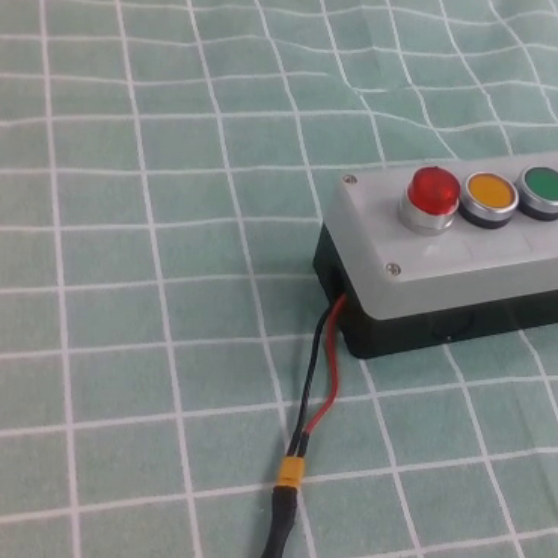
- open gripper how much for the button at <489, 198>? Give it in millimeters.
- That'd be about 26 mm.
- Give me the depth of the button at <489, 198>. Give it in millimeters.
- Depth: 446 mm.
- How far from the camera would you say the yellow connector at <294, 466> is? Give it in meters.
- Maybe 0.408 m.
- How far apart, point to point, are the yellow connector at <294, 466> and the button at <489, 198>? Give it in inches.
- It comes to 6.2 in.
